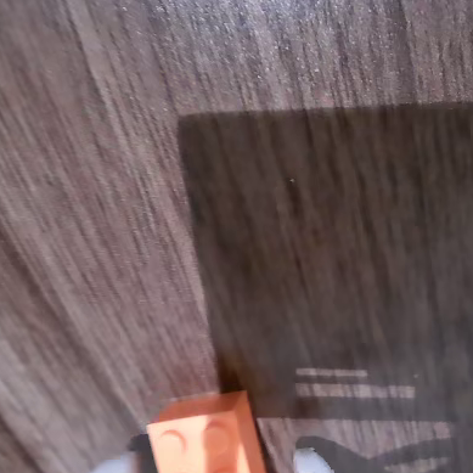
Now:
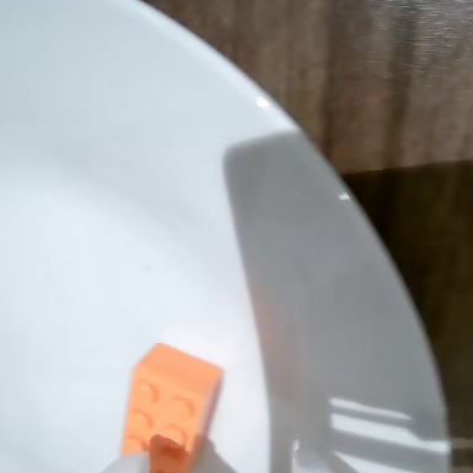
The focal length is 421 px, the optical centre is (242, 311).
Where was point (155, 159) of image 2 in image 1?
out of view
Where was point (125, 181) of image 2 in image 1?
out of view
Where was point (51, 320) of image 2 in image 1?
out of view
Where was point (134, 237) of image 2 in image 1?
out of view
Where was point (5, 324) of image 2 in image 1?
out of view
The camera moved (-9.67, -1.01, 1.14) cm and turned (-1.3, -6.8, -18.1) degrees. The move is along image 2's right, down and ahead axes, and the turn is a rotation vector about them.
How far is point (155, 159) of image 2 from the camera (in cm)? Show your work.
In image 1: out of view, so can't triangulate
Estimated depth ≈ 8.5 cm
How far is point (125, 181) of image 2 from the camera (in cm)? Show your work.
In image 1: out of view, so can't triangulate
Estimated depth ≈ 9.3 cm
